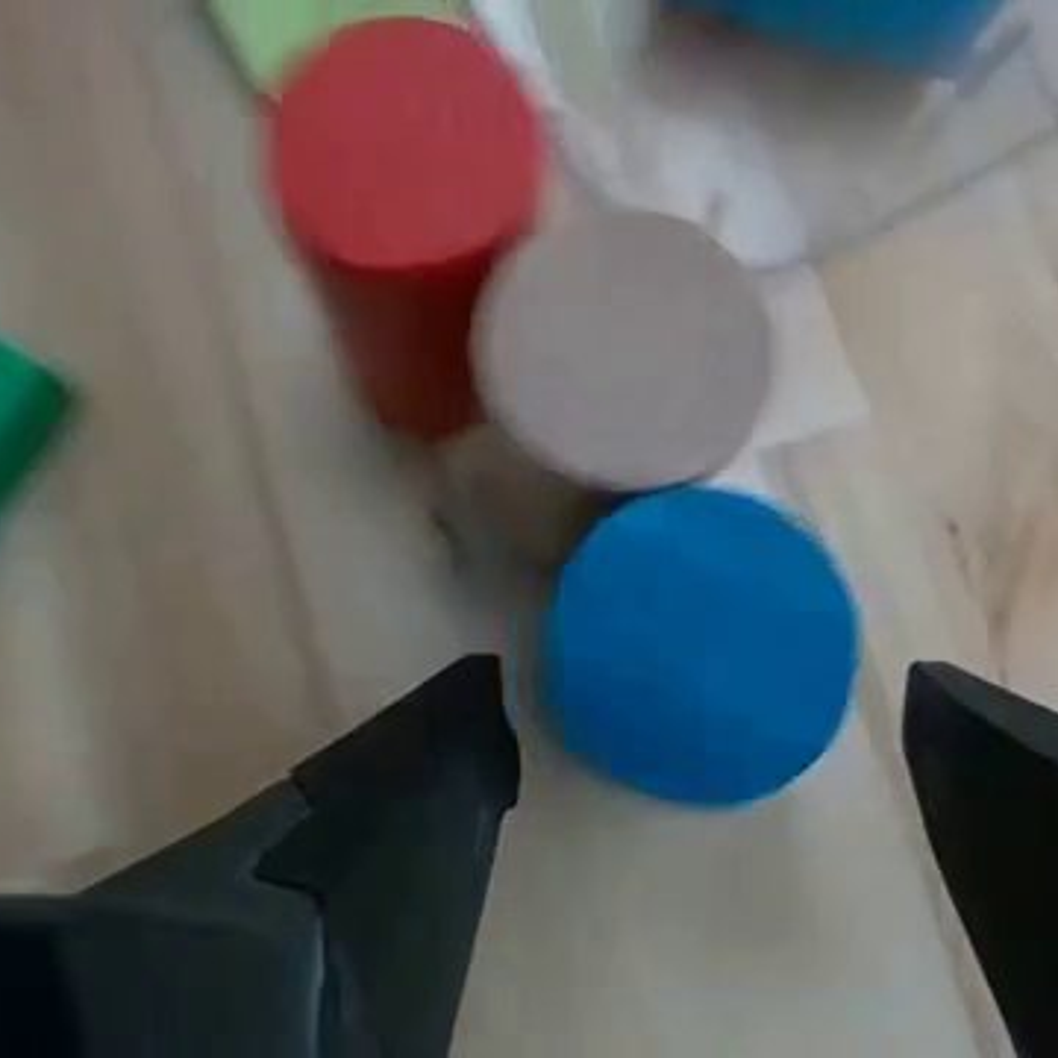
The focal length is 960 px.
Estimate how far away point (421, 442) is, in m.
0.15
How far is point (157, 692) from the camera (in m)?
0.14
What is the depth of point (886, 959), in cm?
14.6
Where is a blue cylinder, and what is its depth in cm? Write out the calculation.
Location: (700, 656)
Opposite edges: (646, 793), (759, 499)
Size in pixels = sqrt((759 - 646)**2 + (793 - 499)**2) = 315 px
Physical size ~ 3.0 cm
Distance from the camera = focal length * physical size / size in pixels = 960 * 3.0 / 315 = 9.1 cm
